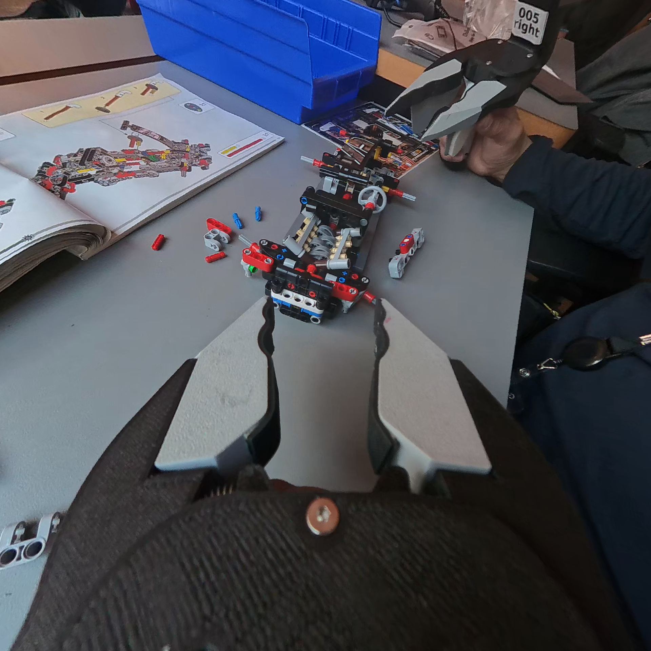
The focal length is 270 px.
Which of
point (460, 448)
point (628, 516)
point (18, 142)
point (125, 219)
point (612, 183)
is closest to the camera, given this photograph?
point (460, 448)

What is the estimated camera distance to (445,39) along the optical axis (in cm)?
46.1

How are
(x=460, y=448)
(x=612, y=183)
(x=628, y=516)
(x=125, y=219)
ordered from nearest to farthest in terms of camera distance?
(x=460, y=448)
(x=628, y=516)
(x=125, y=219)
(x=612, y=183)

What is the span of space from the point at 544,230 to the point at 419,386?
461 mm

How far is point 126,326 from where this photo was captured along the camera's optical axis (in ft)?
0.577

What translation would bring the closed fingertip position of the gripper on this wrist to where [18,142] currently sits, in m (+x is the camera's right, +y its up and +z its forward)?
(-0.270, 0.146, 0.088)

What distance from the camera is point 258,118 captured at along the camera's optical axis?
0.367 metres

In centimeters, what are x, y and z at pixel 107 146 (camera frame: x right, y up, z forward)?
(-20.9, 17.1, 26.2)

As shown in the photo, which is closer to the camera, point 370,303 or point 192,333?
point 192,333

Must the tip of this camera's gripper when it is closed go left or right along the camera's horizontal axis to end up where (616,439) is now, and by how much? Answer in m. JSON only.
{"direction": "right", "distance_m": 0.203}

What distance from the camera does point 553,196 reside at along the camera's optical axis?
36.0cm

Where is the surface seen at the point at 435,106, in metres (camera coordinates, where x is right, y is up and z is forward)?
(0.133, 0.263, 0.328)

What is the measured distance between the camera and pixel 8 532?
11.1cm

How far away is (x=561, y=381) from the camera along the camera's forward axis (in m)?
0.234

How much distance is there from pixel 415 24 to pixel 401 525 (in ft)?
2.459

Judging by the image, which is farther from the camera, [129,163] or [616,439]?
[129,163]

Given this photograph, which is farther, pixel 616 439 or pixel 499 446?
pixel 616 439

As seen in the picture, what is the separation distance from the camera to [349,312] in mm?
218

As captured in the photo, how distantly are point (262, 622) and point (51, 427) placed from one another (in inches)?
6.49

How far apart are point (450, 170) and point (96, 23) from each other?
59.9 cm

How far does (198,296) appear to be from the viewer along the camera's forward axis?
0.653 feet

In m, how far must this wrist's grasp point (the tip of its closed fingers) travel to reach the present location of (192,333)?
0.095

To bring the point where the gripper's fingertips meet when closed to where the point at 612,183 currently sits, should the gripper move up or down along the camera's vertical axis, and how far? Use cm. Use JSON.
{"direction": "up", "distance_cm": 15.8}

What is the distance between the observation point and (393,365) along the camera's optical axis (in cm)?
9.0

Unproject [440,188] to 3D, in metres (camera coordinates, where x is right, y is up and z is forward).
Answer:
(0.153, 0.181, 0.362)

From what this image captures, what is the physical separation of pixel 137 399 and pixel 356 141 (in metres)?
0.255

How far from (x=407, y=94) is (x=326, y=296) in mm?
272
